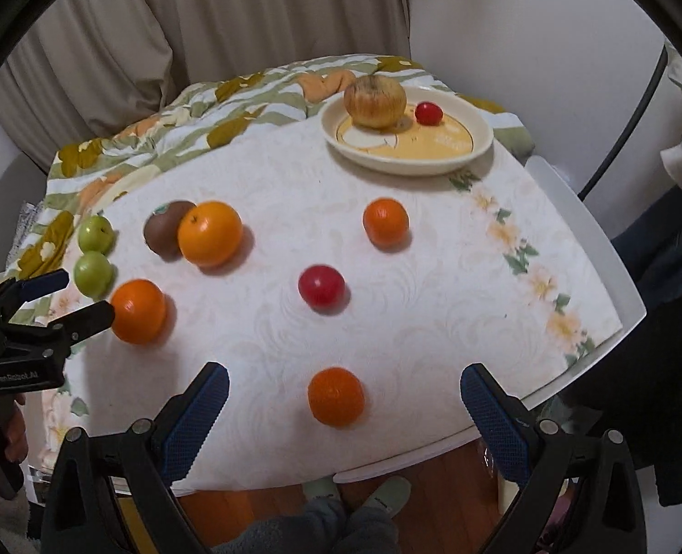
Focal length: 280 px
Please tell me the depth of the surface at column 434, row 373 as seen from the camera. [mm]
About 170 mm
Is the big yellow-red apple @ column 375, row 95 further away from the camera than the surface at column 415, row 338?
Yes
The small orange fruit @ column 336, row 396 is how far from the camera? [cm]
About 14 cm
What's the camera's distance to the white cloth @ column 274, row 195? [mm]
About 272 mm
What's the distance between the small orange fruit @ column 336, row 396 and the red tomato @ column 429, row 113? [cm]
About 32 cm
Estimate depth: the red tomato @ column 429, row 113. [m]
About 0.29 m
